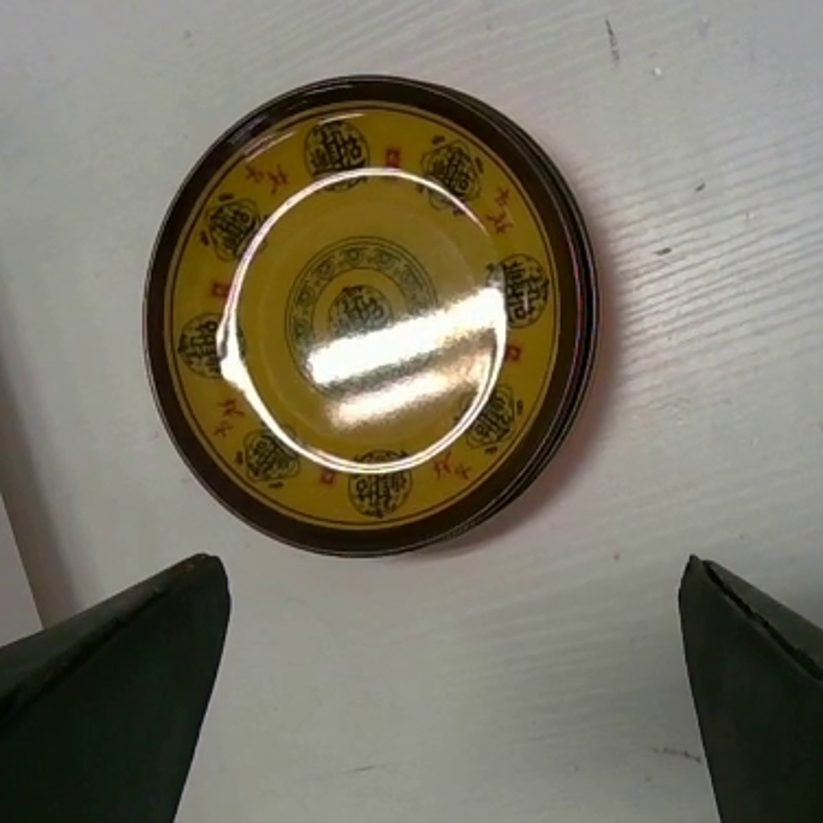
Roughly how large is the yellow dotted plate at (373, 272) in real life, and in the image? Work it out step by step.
Actual span ≈ 15.1 cm
Opposite edges: (371, 79), (371, 552)
Span in the image = 552 - 79 = 473 px
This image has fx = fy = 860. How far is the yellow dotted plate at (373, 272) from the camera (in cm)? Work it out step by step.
Distance = focal length * actual span / span in the image = 860 * 15.1 / 473 = 27.5 cm
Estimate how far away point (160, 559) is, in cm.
33.6
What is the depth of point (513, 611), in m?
0.294
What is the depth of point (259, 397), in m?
0.298
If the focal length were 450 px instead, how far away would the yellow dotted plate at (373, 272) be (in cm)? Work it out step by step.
Distance = focal length * actual span / span in the image = 450 * 15.1 / 473 = 14.4 cm
